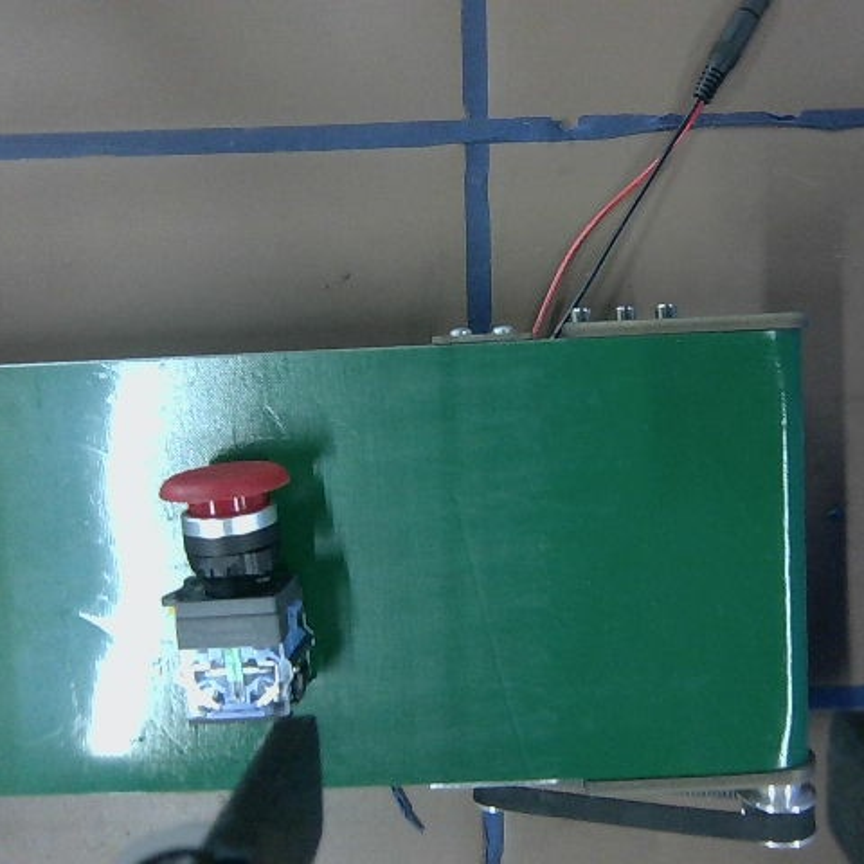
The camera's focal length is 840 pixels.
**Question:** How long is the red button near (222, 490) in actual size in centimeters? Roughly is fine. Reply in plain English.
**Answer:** Judging from the image, the red button near (222, 490) is about 4 cm long.

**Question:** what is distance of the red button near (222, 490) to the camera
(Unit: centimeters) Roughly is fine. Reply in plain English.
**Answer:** The z-distance from the camera to the red button near (222, 490) is 27 cm.

